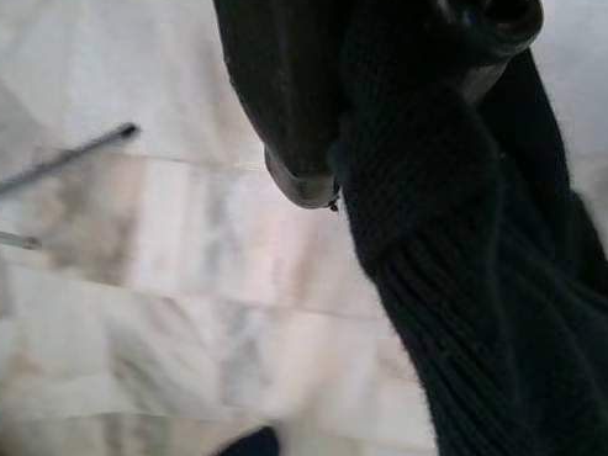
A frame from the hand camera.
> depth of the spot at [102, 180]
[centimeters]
Depth: 101.7 centimeters.
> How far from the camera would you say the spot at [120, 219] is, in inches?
Approximately 40.4 inches.
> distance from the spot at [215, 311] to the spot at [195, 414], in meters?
Roughly 0.266 meters in a straight line.
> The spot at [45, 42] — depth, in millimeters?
Close to 988 millimeters.
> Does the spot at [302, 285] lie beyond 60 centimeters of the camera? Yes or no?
yes
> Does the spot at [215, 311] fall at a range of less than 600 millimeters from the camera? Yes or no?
no
